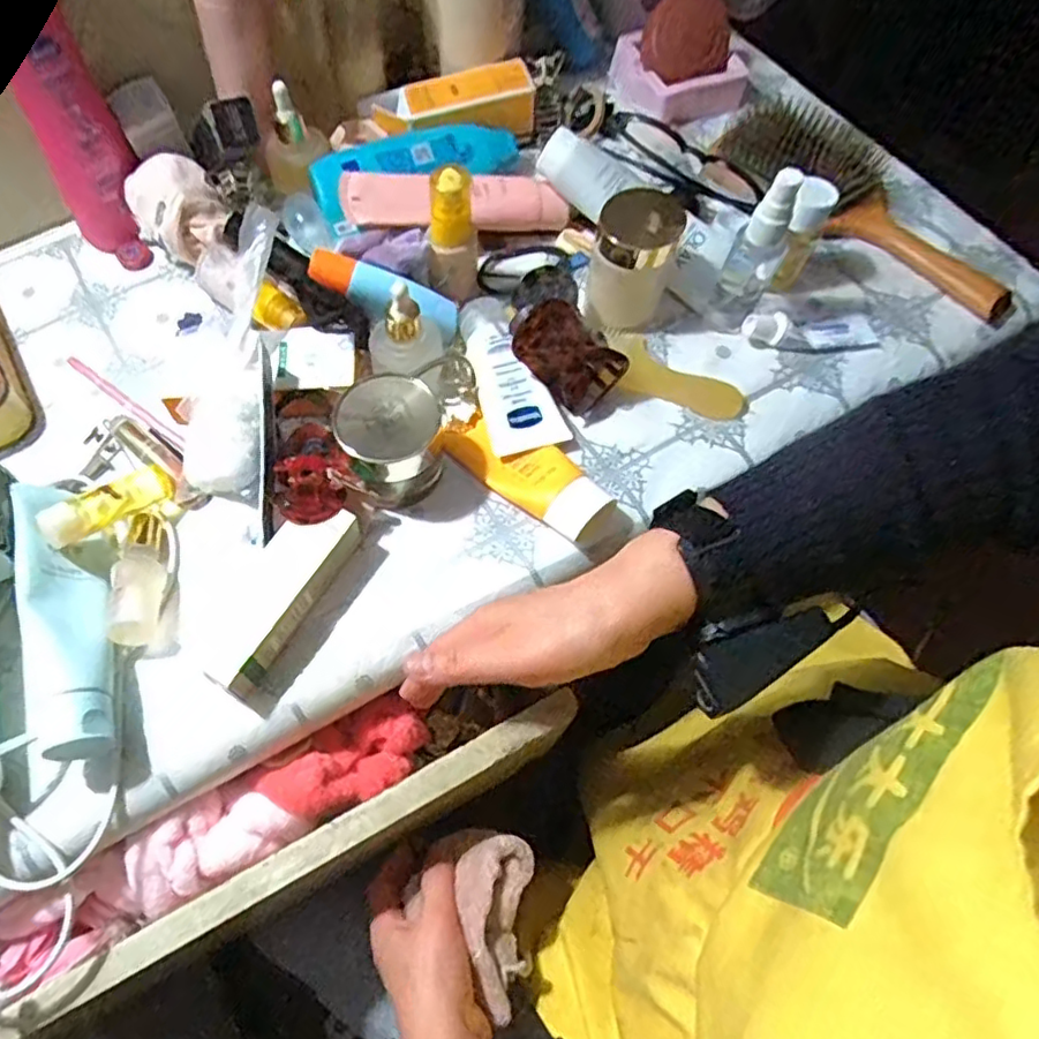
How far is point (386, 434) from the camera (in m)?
0.416
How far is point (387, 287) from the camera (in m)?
0.465
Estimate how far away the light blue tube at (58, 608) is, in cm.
41.3
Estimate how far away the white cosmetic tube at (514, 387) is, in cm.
47.1
